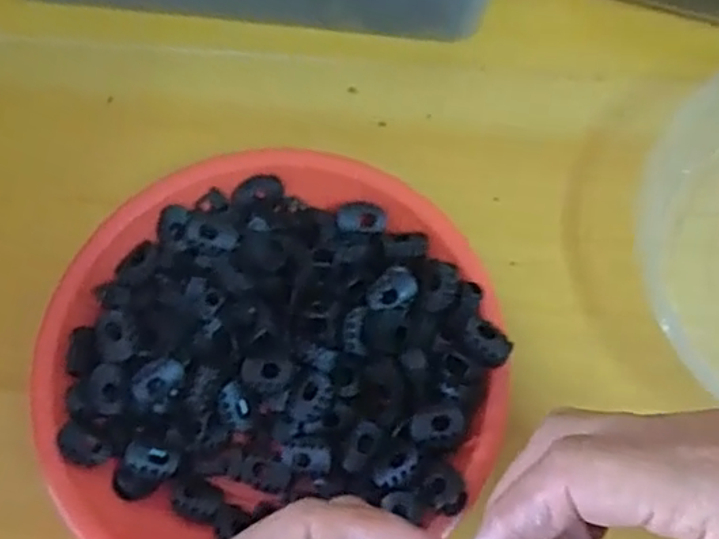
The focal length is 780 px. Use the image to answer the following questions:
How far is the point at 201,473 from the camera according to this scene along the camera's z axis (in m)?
0.33

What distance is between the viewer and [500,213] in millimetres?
371

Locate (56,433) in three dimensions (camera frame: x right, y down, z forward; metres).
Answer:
(-0.126, 0.068, 0.323)

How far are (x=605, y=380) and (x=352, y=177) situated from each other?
152 mm

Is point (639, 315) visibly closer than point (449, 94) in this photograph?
Yes

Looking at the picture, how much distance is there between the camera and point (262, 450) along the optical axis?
0.33 meters

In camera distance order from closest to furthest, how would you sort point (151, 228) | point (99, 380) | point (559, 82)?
1. point (99, 380)
2. point (151, 228)
3. point (559, 82)

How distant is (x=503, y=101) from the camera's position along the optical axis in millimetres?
387

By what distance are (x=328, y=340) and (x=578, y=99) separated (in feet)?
0.58

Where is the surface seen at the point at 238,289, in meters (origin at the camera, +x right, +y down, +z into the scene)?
(-0.050, 0.009, 0.322)

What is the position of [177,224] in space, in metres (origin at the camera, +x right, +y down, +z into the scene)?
(-0.081, -0.020, 0.346)

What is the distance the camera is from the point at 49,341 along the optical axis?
333 mm

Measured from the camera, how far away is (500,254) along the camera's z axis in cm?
36.3

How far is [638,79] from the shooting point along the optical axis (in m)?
0.39

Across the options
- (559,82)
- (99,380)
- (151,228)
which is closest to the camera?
(99,380)

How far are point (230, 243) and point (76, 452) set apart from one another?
4.20 inches

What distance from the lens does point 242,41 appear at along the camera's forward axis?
0.41 m

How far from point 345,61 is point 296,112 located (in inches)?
1.40

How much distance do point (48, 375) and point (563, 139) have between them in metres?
0.26

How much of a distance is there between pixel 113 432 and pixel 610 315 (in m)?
0.23

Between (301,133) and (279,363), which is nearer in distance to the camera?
(279,363)

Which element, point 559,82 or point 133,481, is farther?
point 559,82

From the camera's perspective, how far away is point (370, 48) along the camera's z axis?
0.40 metres
